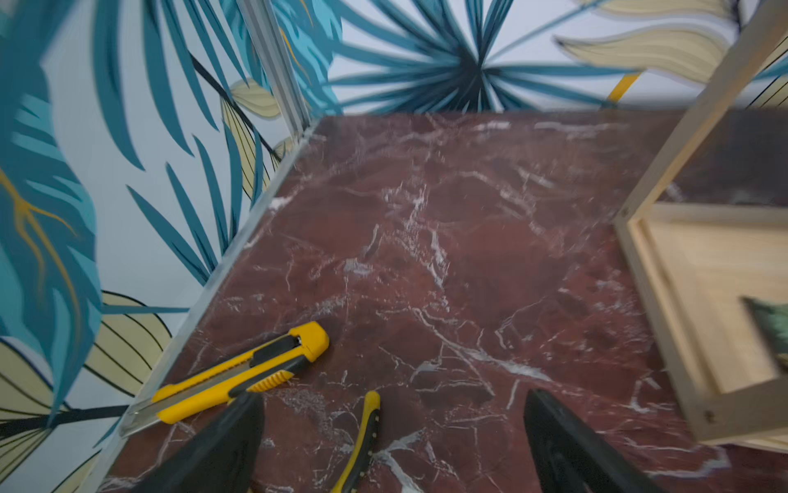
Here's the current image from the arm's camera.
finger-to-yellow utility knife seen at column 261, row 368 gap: 0.162 metres
